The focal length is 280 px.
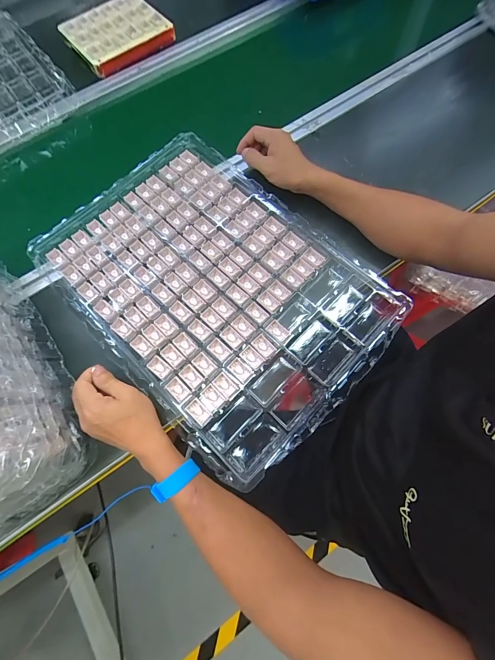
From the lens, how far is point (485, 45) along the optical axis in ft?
1.981

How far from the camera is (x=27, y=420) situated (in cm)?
31.2

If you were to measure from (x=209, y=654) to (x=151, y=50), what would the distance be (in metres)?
1.680

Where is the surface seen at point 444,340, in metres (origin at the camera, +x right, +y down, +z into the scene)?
(0.240, 0.013, 0.345)

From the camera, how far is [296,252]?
17.87 inches

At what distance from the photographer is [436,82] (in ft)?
1.894

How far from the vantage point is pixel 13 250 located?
2.311 feet

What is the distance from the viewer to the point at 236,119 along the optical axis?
3.273 feet

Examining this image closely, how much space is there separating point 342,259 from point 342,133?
31.4cm

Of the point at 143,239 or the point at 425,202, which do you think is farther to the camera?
the point at 143,239

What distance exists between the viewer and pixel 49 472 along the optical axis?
0.312m

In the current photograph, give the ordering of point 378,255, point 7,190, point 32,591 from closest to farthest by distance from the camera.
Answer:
point 378,255 < point 7,190 < point 32,591

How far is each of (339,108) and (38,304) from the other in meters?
0.660

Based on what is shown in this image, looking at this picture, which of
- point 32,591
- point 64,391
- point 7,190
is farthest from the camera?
point 32,591

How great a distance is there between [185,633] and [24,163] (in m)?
1.390

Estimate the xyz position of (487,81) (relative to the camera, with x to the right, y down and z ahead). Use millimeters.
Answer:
(502, -519, 592)

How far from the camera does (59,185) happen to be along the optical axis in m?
0.679

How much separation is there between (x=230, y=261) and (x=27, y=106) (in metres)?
0.559

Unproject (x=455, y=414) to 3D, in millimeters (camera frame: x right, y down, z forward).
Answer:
(189, 77, 257)

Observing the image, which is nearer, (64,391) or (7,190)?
(64,391)

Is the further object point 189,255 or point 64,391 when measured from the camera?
point 189,255

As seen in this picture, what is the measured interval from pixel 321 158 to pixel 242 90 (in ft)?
1.537

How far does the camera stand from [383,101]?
1.832 ft
